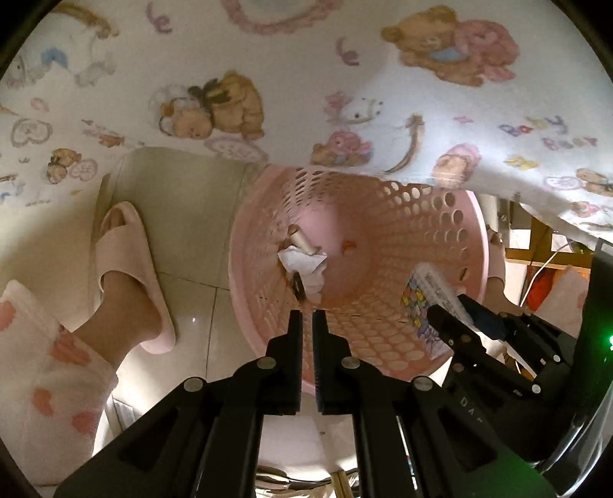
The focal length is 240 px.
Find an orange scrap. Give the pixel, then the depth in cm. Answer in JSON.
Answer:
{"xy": [349, 245], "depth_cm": 38.5}

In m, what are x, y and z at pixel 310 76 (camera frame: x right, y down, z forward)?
(0.002, -0.049, 0.051)

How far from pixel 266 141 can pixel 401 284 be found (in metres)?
0.304

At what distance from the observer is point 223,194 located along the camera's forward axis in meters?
0.361

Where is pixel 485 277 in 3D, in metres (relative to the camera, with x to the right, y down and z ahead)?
(0.187, 0.023, 0.191)

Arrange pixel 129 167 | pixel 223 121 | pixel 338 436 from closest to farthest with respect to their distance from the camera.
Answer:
1. pixel 223 121
2. pixel 129 167
3. pixel 338 436

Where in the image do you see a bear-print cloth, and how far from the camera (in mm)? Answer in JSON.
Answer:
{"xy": [268, 77], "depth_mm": 50}

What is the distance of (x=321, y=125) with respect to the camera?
0.231ft

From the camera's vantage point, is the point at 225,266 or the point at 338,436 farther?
the point at 338,436

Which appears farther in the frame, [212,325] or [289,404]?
[212,325]

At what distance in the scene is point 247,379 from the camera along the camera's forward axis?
6.9 centimetres

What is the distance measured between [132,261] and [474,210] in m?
0.456

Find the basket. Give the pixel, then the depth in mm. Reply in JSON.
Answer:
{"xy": [238, 245], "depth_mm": 160}

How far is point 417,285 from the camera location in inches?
7.64

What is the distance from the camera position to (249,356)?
395mm

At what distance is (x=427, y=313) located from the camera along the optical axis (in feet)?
0.539

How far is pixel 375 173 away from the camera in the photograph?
3.81 inches

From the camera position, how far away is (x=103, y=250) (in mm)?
278

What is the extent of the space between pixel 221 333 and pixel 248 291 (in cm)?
26.4

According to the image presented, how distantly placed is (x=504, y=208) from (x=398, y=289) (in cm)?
42.9
